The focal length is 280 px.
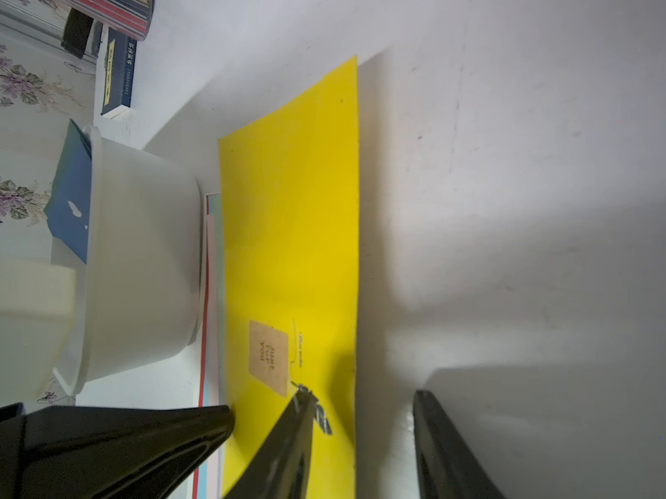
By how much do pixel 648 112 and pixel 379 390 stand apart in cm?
11.0

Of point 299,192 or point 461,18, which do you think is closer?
point 461,18

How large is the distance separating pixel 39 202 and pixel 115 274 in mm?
658

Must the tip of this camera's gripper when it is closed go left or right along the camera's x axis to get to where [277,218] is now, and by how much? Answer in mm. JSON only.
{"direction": "left", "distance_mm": 36}

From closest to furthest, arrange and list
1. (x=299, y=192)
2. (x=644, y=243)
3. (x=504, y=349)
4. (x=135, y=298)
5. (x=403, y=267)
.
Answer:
(x=644, y=243) → (x=504, y=349) → (x=403, y=267) → (x=299, y=192) → (x=135, y=298)

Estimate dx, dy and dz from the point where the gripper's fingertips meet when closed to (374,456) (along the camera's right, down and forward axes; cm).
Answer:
(0.7, 2.6, 1.4)

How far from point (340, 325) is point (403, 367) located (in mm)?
28

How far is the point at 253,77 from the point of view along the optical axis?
184 mm

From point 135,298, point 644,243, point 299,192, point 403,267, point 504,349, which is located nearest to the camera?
point 644,243

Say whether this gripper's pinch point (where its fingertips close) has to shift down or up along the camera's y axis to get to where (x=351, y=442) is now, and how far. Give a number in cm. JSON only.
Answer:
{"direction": "down", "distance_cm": 2.0}

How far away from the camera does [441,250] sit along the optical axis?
3.63 inches

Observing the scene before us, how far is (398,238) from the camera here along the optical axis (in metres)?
0.10

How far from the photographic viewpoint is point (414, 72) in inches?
3.97

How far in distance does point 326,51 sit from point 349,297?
111 mm

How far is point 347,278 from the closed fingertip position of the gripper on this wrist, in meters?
0.04

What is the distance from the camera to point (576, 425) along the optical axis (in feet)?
0.22

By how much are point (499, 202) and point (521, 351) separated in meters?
0.04

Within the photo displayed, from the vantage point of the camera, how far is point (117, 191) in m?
0.18

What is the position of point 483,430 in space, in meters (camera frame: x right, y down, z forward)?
(0.046, 0.052, 0.082)

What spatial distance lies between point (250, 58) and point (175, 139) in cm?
13.3

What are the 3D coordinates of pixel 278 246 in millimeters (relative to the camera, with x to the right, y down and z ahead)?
(-26, -1, 141)

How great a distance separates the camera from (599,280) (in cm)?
6.4

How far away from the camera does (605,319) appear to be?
0.209 ft

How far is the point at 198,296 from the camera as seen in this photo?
220mm

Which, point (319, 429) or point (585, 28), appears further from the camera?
point (319, 429)

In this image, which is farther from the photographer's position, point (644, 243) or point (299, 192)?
point (299, 192)

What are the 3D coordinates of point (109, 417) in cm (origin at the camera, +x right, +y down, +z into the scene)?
(-9.6, 6.8, 13.0)
